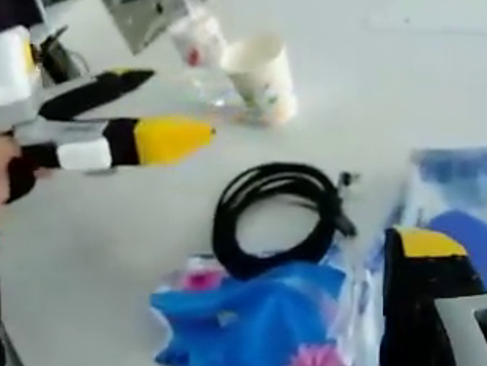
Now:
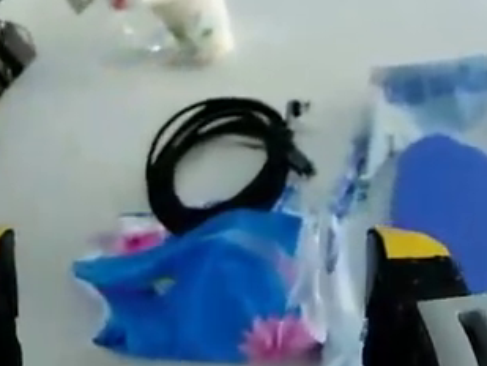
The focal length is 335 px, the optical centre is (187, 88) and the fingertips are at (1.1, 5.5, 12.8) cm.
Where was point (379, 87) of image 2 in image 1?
[415, 166]
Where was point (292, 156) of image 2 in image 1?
[339, 220]
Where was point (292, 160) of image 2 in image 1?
[339, 223]
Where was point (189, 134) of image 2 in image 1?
[251, 191]
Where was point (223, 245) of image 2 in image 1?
[280, 289]
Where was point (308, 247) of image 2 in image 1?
[348, 295]
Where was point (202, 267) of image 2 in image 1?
[262, 306]
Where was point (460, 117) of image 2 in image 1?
[479, 196]
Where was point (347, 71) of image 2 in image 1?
[390, 144]
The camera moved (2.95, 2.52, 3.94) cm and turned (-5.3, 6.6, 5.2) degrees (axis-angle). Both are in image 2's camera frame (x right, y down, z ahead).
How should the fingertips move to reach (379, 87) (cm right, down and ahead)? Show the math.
Match in image 1: (415, 166)
Lens distortion: too large to triangulate
Depth by eye ≈ 18.9 cm
Right of the camera ≈ 12.2 cm
Down from the camera ≈ -0.1 cm
Offset = (right, down, depth) − fingertips = (12.2, -0.1, 18.9) − (1.1, 5.5, 12.8) = (11.1, -5.6, 6.1) cm
Would the fingertips close on that exact spot? no
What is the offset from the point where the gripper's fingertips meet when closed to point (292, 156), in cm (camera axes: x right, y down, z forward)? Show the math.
Match in image 1: (339, 220)
Lens distortion: too large to triangulate
Depth by eye ≈ 18.8 cm
Right of the camera ≈ 6.2 cm
Down from the camera ≈ 4.0 cm
Offset = (right, down, depth) − fingertips = (6.2, 4.0, 18.8) − (1.1, 5.5, 12.8) = (5.1, -1.5, 6.0) cm
Would the fingertips close on that exact spot? no
